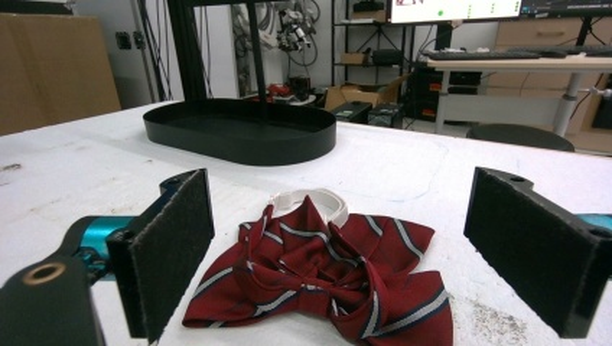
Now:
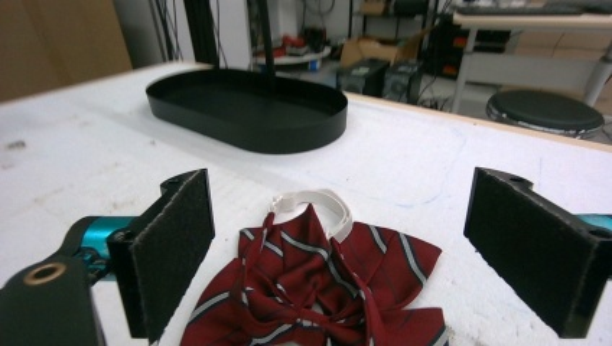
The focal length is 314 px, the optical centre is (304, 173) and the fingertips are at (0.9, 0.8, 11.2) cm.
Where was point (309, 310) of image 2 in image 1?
[313, 279]
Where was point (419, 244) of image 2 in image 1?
[413, 227]
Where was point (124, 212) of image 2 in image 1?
[123, 214]
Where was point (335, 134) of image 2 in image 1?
[326, 148]
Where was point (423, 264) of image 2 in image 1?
[418, 243]
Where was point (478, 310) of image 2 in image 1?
[474, 279]
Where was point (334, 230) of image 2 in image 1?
[332, 217]
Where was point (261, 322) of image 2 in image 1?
[267, 285]
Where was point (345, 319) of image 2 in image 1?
[348, 284]
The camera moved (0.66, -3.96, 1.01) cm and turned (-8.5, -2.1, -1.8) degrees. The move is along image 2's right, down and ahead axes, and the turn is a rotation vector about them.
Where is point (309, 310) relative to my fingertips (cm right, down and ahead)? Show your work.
Match in image 1: (313, 279)
Lens distortion: small
Corrected for the turn = (313, 279) rotated by (8.5, 2.1, 1.8) degrees = (321, 230)
Disparity in y = 230 - 310 = -80 px
Pixels from centre = 230 - 173 = 57 px
Depth = (focal length * move down - pixels from centre * move ahead) / disparity = (314 * (-3.96) - 57 * 1.01) / (-80) = (-1243.44 - 57.57) / (-80) = -1301.01 / (-80) = 16.3 cm
Right of the camera = (x - centre x) * depth / focal length = (309 - 304) * 16.3 / 314 = 0.3 cm
Down from the camera = (y - centre y) * depth / focal length = (310 - 173) * 16.3 / 314 = 7.1 cm
From the fingertips = (right, down, depth) - fingertips = (0.3, 7.1, 16.3) - (0.9, 0.8, 11.2) = (-0.6, 6.3, 5.1) cm
Would the fingertips close on that exact spot? no
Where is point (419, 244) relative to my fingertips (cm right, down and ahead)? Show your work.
Match in image 1: (413, 227)
Lens distortion: small
Corrected for the turn = (413, 227) rotated by (8.5, 2.1, 1.8) degrees = (423, 184)
Disparity in y = 184 - 244 = -60 px
Pixels from centre = 184 - 173 = 11 px
Depth = (focal length * move down - pixels from centre * move ahead) / disparity = (314 * (-3.96) - 11 * 1.01) / (-60) = (-1243.44 - 11.11) / (-60) = -1254.55 / (-60) = 20.9 cm
Right of the camera = (x - centre x) * depth / focal length = (419 - 304) * 20.9 / 314 = 7.7 cm
Down from the camera = (y - centre y) * depth / focal length = (244 - 173) * 20.9 / 314 = 4.7 cm
From the fingertips = (right, down, depth) - fingertips = (7.7, 4.7, 20.9) - (0.9, 0.8, 11.2) = (6.8, 3.9, 9.7) cm
Would the fingertips close on that exact spot? no
